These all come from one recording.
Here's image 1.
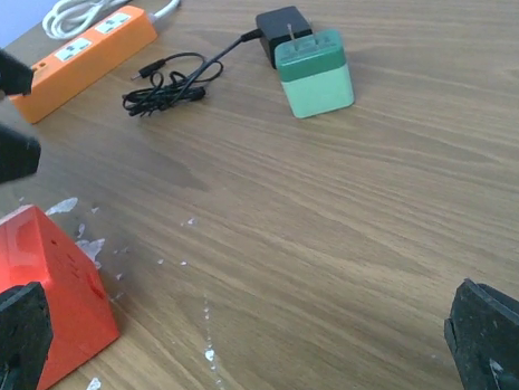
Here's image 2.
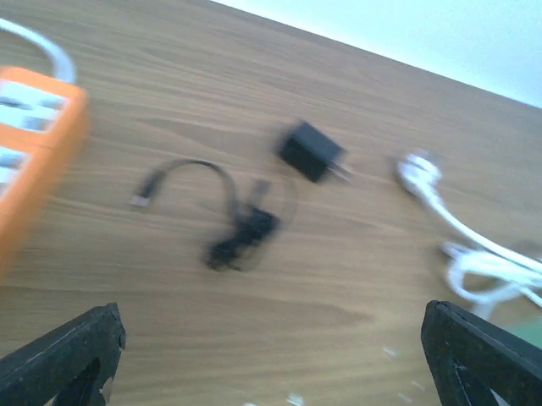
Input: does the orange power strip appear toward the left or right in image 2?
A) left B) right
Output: A
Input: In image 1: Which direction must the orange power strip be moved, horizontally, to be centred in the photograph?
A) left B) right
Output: B
